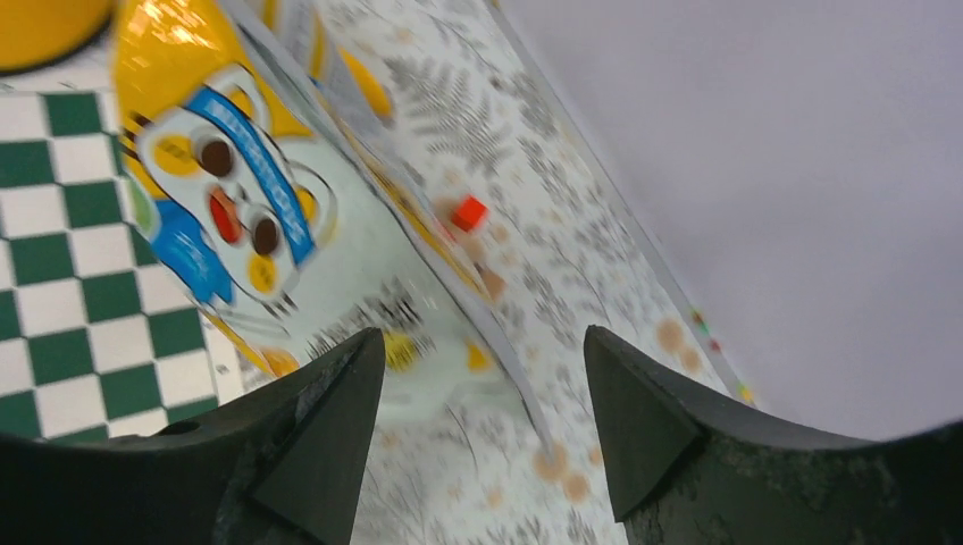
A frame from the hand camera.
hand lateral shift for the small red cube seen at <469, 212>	Left by 0.016 metres.
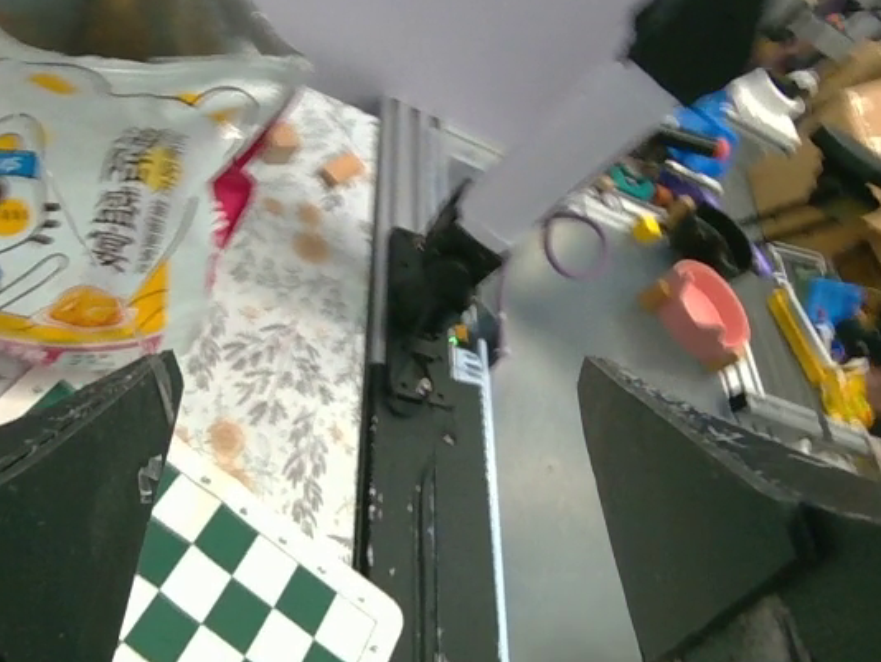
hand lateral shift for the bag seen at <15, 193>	Left by 0.192 metres.
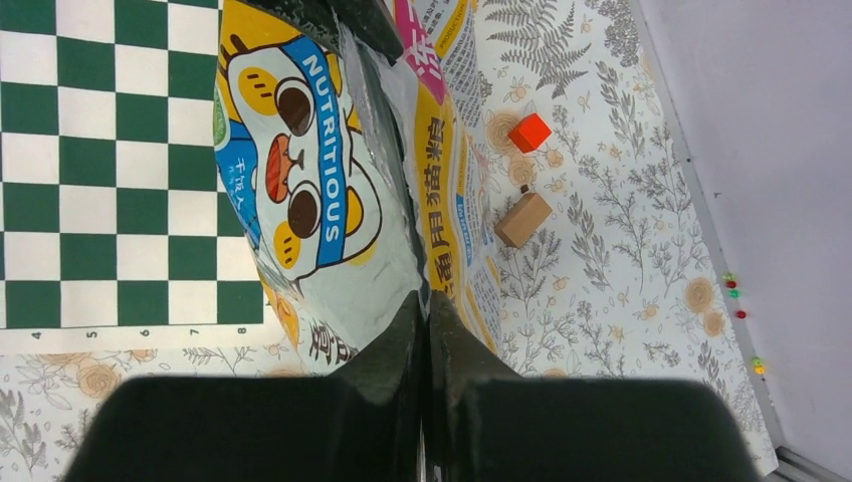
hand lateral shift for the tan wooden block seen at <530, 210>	Right by 0.094 metres.
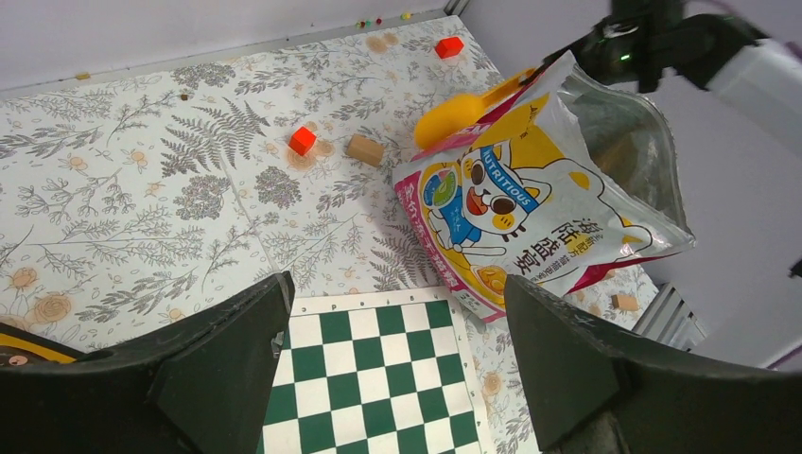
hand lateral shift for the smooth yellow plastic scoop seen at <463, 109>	Right by 0.082 metres.
